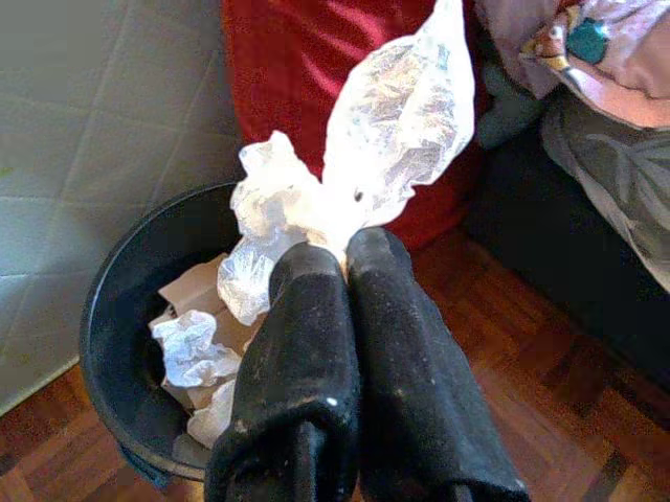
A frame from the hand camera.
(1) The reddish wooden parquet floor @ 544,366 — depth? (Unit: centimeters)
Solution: about 66.4cm
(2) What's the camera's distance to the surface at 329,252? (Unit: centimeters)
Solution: about 9.1cm
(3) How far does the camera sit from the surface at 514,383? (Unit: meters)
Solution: about 0.651m
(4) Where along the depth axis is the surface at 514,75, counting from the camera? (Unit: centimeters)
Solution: about 47.9cm
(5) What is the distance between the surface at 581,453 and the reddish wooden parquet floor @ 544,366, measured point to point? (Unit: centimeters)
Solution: about 12.4cm
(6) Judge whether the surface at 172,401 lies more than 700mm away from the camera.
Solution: no
